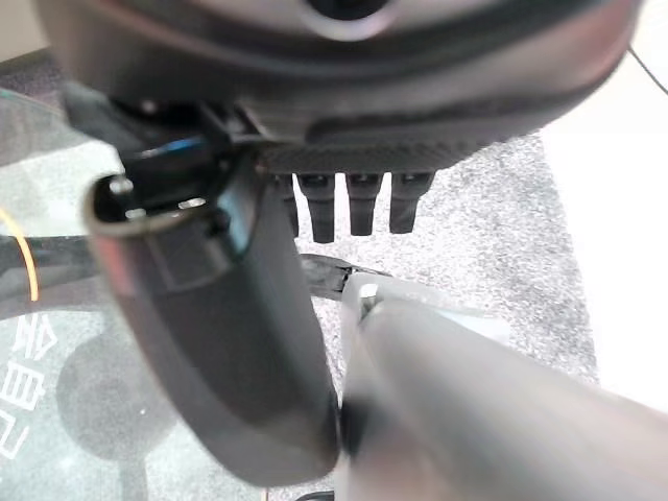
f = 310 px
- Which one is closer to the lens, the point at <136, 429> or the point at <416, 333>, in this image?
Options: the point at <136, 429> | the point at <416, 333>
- the point at <416, 333>
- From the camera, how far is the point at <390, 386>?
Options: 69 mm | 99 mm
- 99 mm
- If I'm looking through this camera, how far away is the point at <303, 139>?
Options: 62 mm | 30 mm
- 62 mm
